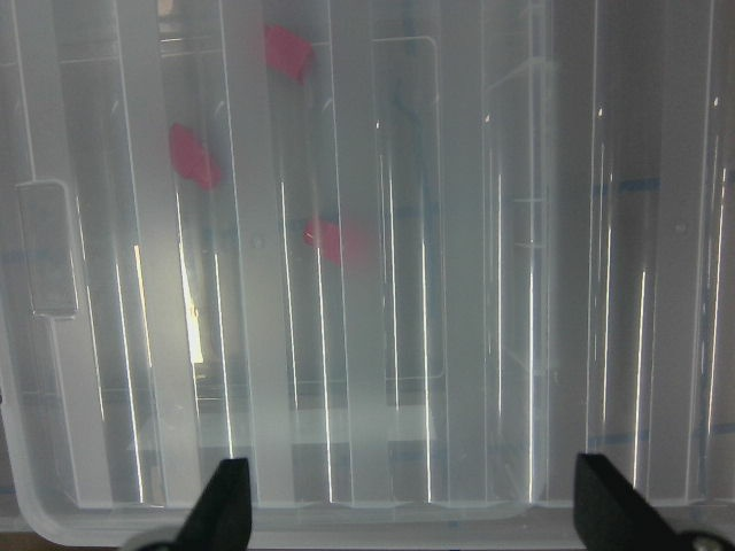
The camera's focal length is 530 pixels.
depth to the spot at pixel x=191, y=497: 35.5 cm
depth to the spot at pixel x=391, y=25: 30.3 cm
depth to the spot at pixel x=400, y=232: 32.1 cm
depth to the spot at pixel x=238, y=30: 30.7 cm
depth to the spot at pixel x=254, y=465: 34.9 cm
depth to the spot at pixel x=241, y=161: 31.8 cm
